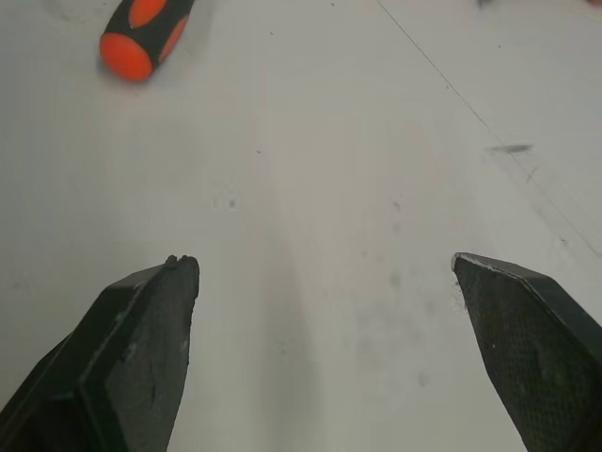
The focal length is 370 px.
what is distance of the spot at (299,343) to the camera
In cm, please. Just the number.
15.9
At what distance from the camera does the spot at (189,15) appear? In cm, please. Just the number.
19.9
The spot at (252,254) is how far from the spot at (390,299)? In cm, please. Just the number.
7.2
Camera-to-spot at (182,136) range? In cm, please. Just the number.
17.4
What's the distance to the spot at (225,184) from the camera position? In cm, please. Just the number.
17.2
Guess how far the spot at (390,299) is from the lens. In cm, please. Just the number.
18.3
